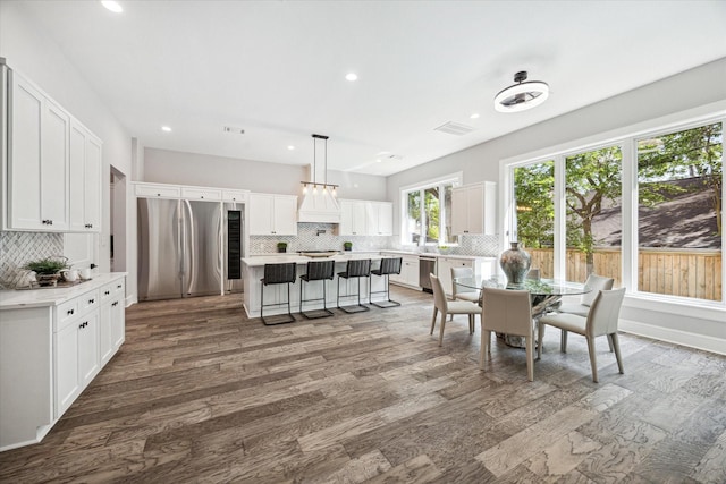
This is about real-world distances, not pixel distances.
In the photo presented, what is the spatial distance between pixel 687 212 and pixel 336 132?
491cm

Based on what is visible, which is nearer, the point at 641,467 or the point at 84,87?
the point at 641,467

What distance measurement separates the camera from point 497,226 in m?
5.51

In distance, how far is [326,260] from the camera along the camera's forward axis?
465cm

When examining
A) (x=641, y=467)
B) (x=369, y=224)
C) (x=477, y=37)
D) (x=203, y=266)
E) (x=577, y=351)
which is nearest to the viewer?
(x=641, y=467)

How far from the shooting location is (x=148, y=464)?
1.65m

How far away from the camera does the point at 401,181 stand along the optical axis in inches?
331

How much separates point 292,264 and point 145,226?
128 inches

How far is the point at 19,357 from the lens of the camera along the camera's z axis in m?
1.78

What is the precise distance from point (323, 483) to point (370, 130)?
15.8 ft

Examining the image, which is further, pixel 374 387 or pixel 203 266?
pixel 203 266

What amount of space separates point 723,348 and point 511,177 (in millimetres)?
3414

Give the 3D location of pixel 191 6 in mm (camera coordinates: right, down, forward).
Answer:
(-1369, -1880, 2354)

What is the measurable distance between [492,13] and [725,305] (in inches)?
152

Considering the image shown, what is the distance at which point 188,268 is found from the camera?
19.1ft

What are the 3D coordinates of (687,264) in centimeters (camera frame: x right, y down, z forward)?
(382, 27, 348)

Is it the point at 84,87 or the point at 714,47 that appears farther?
the point at 84,87

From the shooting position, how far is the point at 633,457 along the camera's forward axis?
173 cm

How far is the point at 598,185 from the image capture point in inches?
168

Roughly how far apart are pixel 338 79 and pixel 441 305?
2.91 metres

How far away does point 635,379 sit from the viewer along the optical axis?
263cm

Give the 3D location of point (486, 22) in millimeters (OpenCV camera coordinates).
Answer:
(1041, -1862, 2500)

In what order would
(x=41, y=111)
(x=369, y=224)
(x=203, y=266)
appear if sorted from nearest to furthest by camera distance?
(x=41, y=111), (x=203, y=266), (x=369, y=224)
